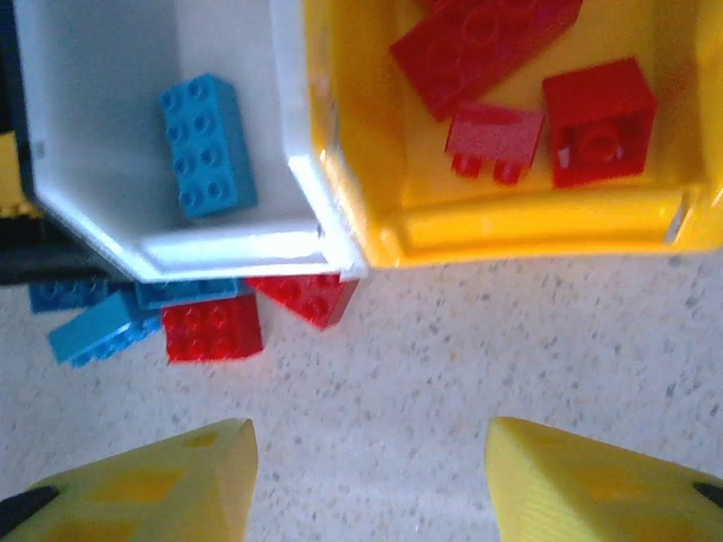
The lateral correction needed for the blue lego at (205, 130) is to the left.
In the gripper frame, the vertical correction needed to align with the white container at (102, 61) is 0.072 m up.
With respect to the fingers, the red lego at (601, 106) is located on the right.
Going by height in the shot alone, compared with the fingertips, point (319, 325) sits higher.
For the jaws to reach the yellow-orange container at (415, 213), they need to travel 0.017 m to the right, 0.022 m up and 0.083 m forward.
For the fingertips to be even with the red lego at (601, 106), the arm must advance 0.092 m.
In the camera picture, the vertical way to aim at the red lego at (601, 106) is up.
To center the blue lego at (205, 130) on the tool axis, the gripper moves 0.076 m to the left and 0.042 m up.
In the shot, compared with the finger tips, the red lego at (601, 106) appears higher.
